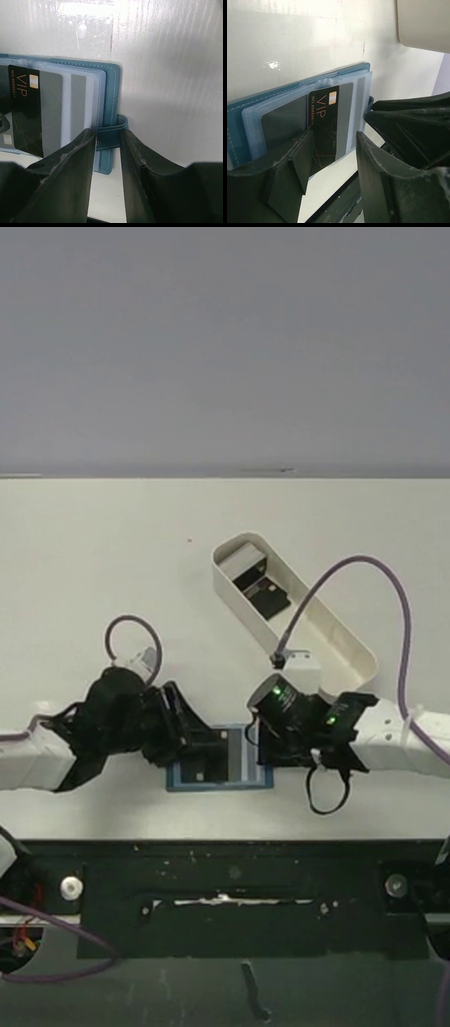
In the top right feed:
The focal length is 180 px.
<question>gripper pushed 4cm where it points... still short of the black VIP card at (327,115)?</question>
<answer>No.</answer>
